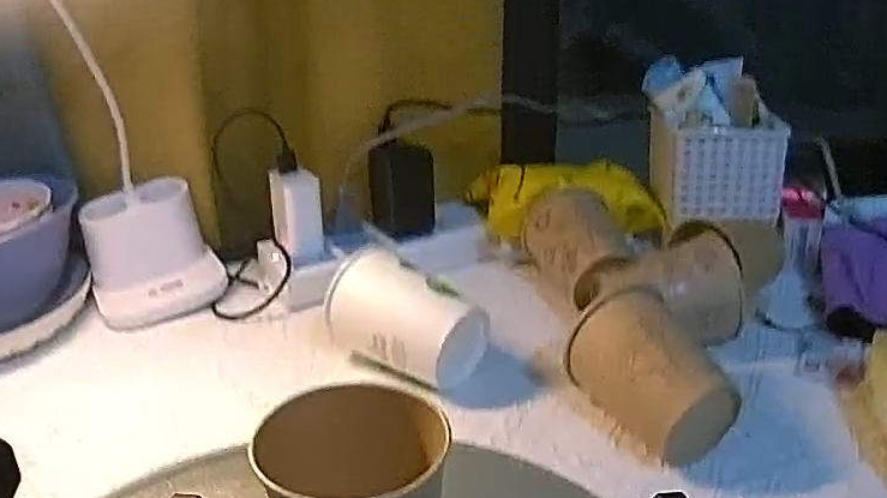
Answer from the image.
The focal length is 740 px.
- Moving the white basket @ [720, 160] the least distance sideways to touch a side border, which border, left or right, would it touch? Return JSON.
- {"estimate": "right"}
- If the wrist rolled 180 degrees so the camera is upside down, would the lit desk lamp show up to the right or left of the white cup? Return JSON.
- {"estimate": "right"}
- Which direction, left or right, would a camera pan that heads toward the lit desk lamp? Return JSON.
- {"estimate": "left"}
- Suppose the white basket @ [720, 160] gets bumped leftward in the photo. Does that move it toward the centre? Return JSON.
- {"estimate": "yes"}
